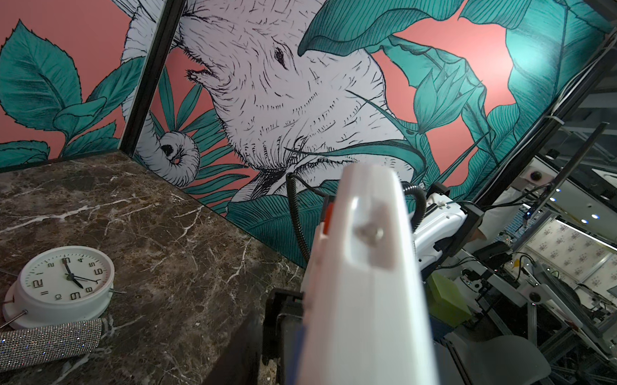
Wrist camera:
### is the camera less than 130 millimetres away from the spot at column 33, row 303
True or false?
false

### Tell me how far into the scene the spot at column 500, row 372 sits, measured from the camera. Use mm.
~1071 millimetres

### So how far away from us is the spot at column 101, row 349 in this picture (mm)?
~348 millimetres

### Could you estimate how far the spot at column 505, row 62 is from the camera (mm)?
~595 millimetres

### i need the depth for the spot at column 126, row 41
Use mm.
~601 millimetres

